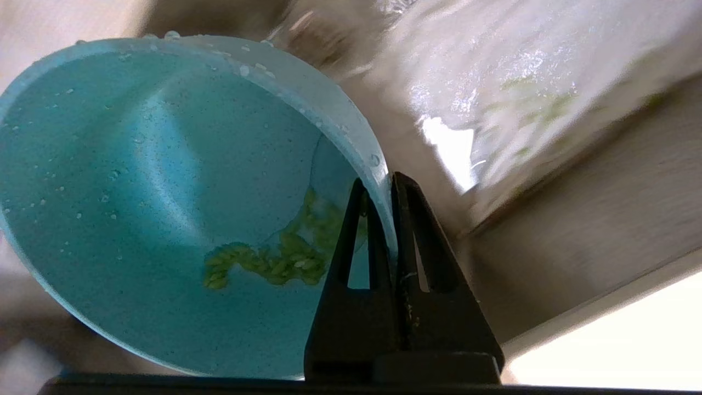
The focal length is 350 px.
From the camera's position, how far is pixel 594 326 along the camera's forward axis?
27.8cm

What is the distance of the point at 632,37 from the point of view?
1.178 feet

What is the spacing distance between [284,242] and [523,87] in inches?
13.69

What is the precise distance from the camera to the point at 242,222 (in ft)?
0.583

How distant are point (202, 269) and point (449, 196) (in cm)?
36.3

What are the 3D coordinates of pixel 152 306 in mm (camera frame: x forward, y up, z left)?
(157, -49, 89)

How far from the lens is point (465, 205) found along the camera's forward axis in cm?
47.1

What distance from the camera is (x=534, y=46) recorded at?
0.376 m

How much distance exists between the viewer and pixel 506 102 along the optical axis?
406 millimetres

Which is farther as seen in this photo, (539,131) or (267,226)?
(539,131)

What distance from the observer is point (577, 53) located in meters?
0.371

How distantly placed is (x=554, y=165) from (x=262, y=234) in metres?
0.383

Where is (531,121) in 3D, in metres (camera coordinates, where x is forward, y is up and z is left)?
(0.409, 0.090, -0.210)

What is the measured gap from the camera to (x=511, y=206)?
1.491 feet

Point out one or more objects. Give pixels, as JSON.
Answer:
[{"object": "bowl", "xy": [165, 208]}]

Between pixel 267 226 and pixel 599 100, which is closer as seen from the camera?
pixel 267 226

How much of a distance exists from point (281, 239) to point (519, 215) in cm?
37.2
